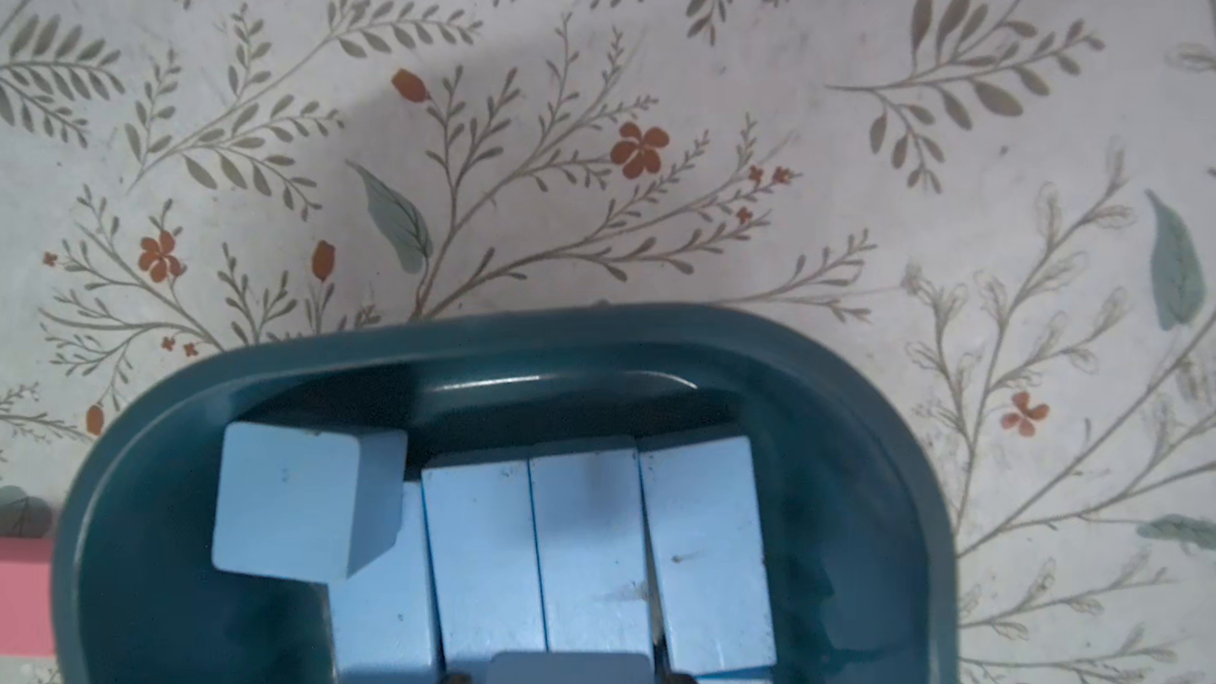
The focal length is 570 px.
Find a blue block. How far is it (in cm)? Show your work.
Position in the image: (699, 476)
Opposite edges: (693, 442), (721, 670)
Apparent size = sqrt((721 - 693)^2 + (670 - 442)^2) = 230 px
Actual size ≈ 6.0 cm
Depth = focal length * actual size / apparent size = 570 * 6.0 / 230 = 14.9 cm
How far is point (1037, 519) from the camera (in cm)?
16.2
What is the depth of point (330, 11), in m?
0.151
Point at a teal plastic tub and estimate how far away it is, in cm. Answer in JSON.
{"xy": [193, 652], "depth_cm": 13.0}
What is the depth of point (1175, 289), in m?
0.151
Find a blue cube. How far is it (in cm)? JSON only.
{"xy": [311, 490], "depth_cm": 12.2}
